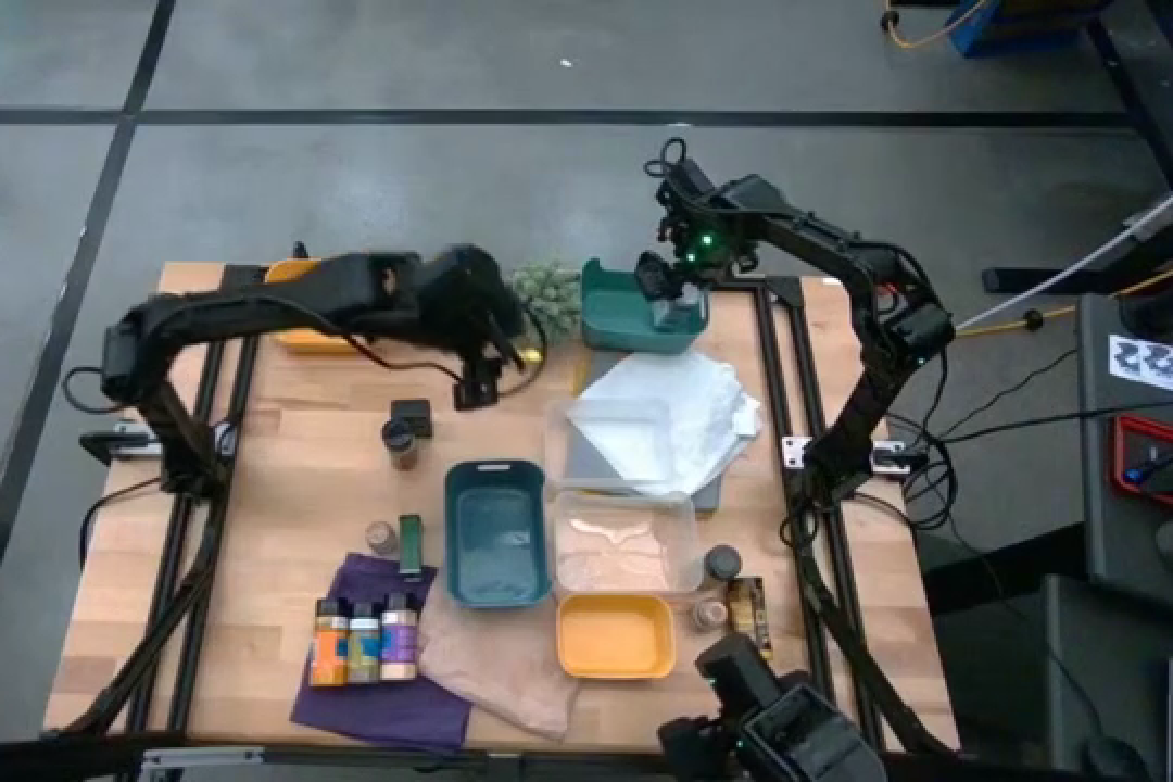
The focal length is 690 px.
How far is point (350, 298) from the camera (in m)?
0.639
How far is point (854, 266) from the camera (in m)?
0.719
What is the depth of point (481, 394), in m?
0.762
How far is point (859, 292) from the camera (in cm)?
73.2
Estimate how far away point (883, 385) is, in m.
0.777
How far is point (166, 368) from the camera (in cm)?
67.7
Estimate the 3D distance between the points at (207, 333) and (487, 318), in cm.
27.8
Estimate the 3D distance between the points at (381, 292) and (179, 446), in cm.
39.8
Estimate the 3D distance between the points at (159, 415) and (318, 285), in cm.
28.8
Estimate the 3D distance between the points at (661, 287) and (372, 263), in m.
0.480
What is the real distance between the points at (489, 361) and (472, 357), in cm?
2.1
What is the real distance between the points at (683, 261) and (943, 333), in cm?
36.4
